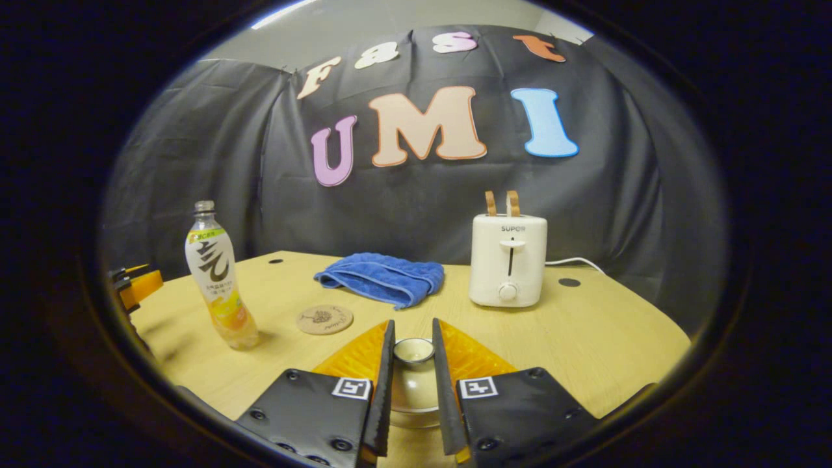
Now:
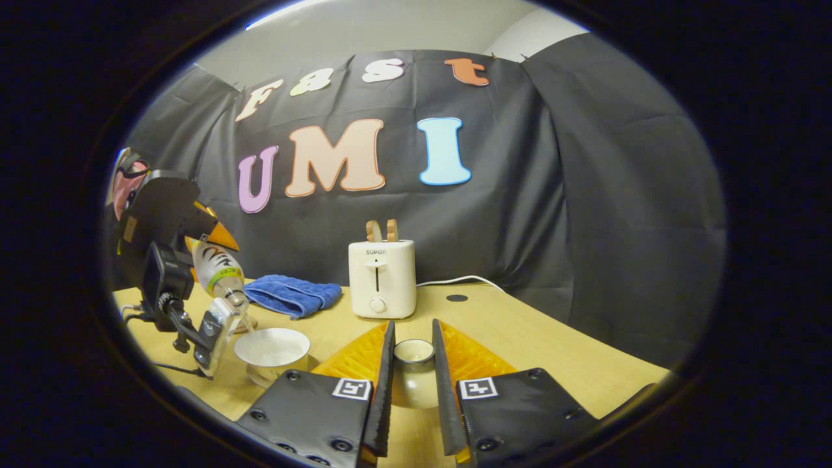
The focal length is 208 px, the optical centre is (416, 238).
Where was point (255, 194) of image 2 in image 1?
[333, 166]
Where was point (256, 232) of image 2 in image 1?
[337, 206]
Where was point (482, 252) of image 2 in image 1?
[593, 232]
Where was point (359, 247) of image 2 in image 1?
[489, 222]
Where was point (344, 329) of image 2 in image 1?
[467, 320]
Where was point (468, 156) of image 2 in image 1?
[571, 129]
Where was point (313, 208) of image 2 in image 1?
[405, 178]
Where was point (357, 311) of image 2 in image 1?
[478, 298]
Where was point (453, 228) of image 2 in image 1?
[564, 204]
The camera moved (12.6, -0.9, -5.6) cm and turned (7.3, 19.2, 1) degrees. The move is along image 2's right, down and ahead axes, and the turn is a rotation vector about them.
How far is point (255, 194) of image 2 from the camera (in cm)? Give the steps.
Match in image 1: (333, 166)
Lens distortion: too large to triangulate
Estimated depth ≈ 68.9 cm
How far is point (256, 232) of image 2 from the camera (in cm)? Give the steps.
Match in image 1: (337, 206)
Lens distortion: too large to triangulate
Estimated depth ≈ 70.5 cm
